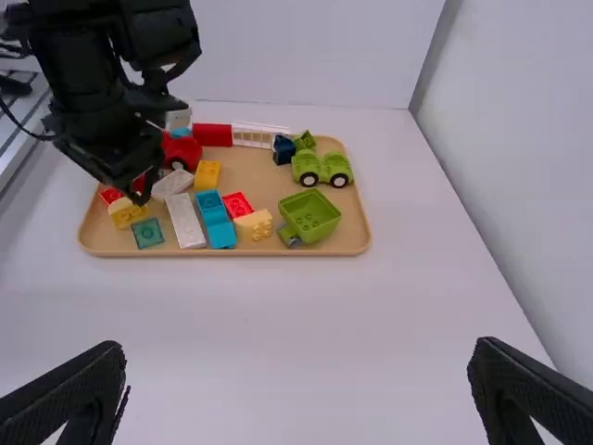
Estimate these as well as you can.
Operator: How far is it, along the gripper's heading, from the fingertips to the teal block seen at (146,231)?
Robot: Still 34.4 centimeters.
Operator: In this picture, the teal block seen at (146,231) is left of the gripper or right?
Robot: Should be left.
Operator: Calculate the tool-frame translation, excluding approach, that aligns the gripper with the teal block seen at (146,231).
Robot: The gripper should go 19.6 centimeters left and 13.5 centimeters down.
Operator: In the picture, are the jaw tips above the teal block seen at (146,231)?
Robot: No.
